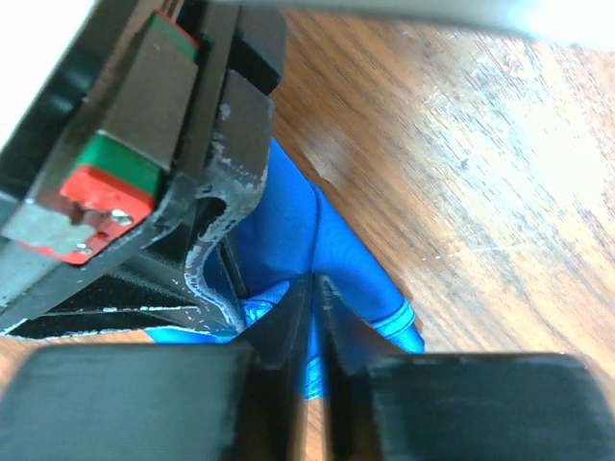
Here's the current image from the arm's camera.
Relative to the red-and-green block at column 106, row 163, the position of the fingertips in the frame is lower.
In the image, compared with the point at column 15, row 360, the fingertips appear higher.
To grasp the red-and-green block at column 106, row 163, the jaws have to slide left.
